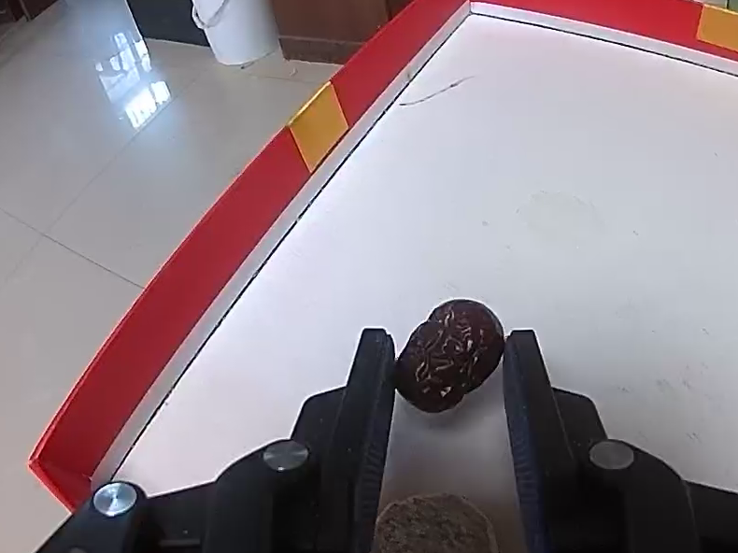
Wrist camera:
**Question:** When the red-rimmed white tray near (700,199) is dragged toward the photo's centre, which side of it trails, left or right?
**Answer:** Right

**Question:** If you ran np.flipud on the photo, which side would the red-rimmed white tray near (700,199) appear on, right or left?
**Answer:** Right

